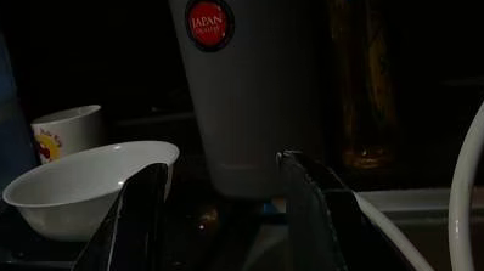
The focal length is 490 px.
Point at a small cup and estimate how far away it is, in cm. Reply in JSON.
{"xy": [71, 130], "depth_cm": 56.9}
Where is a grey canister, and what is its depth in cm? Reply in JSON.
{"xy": [243, 23], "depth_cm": 40.3}
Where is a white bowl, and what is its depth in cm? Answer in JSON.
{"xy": [79, 187], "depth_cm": 50.1}
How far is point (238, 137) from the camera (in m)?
0.43
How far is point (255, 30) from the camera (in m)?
0.40
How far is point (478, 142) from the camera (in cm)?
27.1
